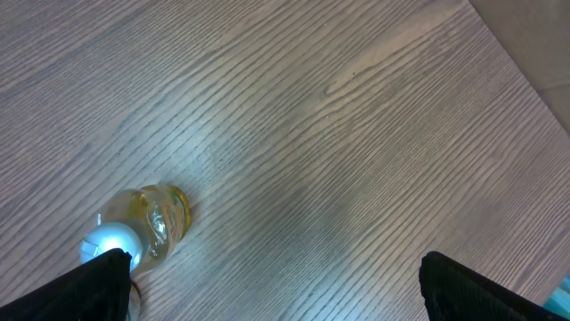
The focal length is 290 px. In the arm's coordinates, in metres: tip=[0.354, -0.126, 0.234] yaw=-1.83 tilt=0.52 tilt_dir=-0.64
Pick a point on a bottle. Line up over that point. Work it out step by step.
Bottle: at (143, 218)
Going straight down, the gripper lands at: (239, 200)
Error right in the picture ≈ -0.075 m
Error up in the picture ≈ -0.002 m
Picture right, in the arm's axes = (cos(yaw), sin(yaw)) = (cos(-1.83), sin(-1.83)) = (-0.256, -0.967)
Picture up, in the arm's axes = (-sin(yaw), cos(yaw)) = (0.967, -0.256)
Move = error right · picture right + error up · picture up = -0.075 · (-0.256, -0.967) + (-0.002) · (0.967, -0.256) = (0.017, 0.073) m
New position = tip + move = (0.354, -0.126) + (0.017, 0.073) = (0.371, -0.053) m
Length of the move = √(0.017² + 0.073²) = 0.075 m
Lined up to begin with (within 0.02 m)? 0.075 ≥ 0.02, so no
